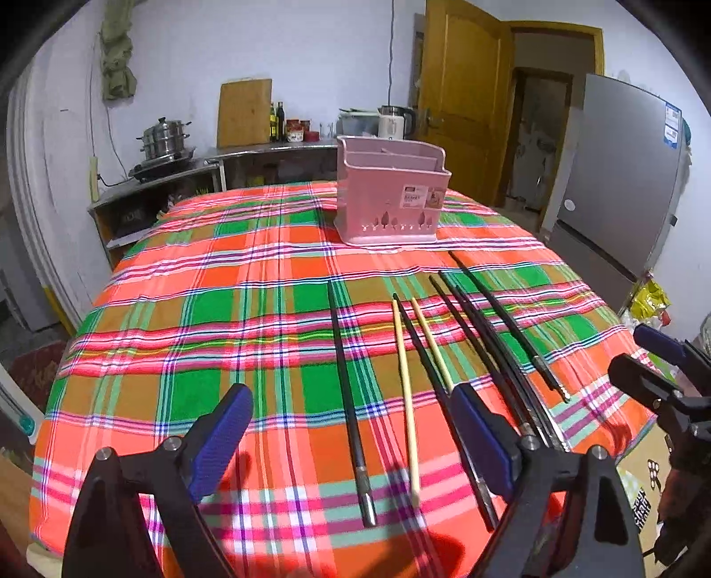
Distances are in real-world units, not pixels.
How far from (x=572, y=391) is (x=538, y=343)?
0.067 meters

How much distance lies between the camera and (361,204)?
33.7 cm

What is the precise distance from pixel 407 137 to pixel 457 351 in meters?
1.529

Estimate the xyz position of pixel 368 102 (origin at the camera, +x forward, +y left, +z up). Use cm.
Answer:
(146.8, -10.7, 142.1)

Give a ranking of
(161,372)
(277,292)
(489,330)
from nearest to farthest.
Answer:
(161,372) → (489,330) → (277,292)

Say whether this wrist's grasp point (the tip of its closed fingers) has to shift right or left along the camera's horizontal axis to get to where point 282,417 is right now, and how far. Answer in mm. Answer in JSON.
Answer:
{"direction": "left", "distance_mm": 49}

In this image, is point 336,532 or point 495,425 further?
point 336,532

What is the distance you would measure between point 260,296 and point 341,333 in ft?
0.323

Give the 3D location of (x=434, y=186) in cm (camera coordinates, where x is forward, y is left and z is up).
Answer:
(33.6, -11.3, 17.1)

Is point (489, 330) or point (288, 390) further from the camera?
point (489, 330)

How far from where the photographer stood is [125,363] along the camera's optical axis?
7.41 inches

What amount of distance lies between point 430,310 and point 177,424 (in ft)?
0.832

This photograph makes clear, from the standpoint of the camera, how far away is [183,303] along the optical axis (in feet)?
0.851

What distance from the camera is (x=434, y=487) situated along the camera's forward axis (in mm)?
143

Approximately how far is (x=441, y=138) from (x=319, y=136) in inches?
30.86

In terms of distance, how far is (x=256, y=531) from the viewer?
0.112 meters

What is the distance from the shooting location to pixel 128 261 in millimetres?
324

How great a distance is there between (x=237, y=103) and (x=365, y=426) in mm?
1784

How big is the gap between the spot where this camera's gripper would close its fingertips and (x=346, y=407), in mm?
67

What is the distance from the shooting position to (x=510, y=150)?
2608 mm

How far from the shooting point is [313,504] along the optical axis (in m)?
0.132

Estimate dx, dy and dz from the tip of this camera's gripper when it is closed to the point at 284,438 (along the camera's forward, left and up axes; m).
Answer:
(0.035, 0.045, -0.050)

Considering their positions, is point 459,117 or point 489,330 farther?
point 459,117

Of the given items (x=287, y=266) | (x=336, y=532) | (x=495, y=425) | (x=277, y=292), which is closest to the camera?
(x=495, y=425)

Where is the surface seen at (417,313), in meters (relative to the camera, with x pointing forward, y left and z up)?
(0.267, -0.064, -0.002)

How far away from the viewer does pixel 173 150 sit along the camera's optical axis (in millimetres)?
1002

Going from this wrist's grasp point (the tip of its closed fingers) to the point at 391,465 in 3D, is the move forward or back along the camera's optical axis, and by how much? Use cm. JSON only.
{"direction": "forward", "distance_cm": 2.5}
